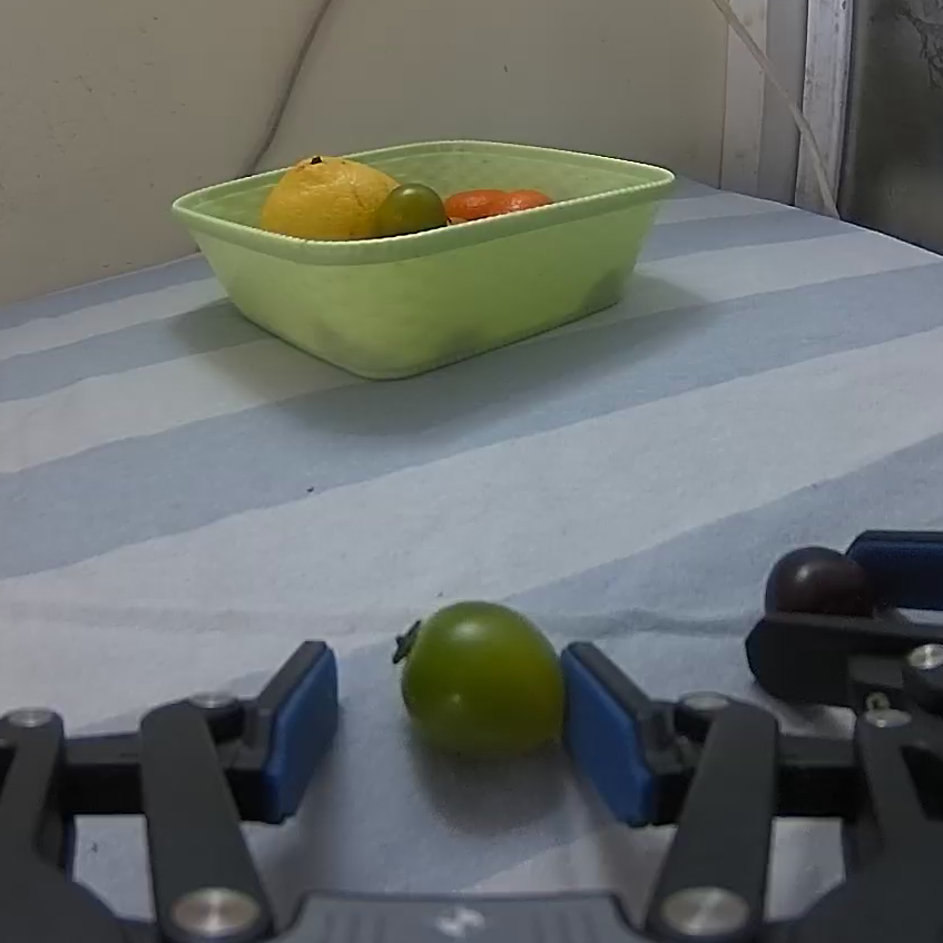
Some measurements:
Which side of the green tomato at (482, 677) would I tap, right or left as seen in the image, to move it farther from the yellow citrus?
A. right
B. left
B

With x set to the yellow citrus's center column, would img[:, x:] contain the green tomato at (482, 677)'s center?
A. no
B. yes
B

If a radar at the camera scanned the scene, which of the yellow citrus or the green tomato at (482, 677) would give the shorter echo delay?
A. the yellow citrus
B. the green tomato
B

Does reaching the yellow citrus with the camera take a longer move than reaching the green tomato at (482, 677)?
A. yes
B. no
A

